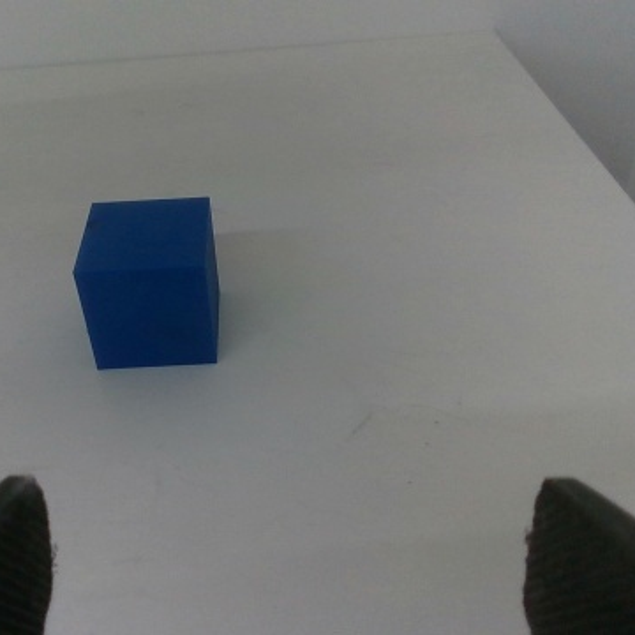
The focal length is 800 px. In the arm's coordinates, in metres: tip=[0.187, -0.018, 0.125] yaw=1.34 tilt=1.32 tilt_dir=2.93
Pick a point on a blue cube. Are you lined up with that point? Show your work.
Blue cube: at (149, 281)
Going straight down, the gripper lands: below the picture
Error right in the picture: about -0.049 m
Error up in the picture: about 0.178 m
Picture right, in the arm's axes = (cos(yaw), sin(yaw)) = (cos(1.34), sin(1.34)) = (0.229, 0.973)
Picture up, in the arm's axes = (-sin(yaw), cos(yaw)) = (-0.973, 0.229)
Move = error right * picture right + error up * picture up = -0.049 * (0.229, 0.973) + 0.178 * (-0.973, 0.229) = (-0.184, -0.007) m
Target = tip + move = (0.187, -0.018) + (-0.184, -0.007) = (0.003, -0.025) m
Length of the move = sqrt((-0.184)^2 + (-0.007)^2) = 0.184 m
Lined up (within 0.02 m)? 0.184 >= 0.02, so no
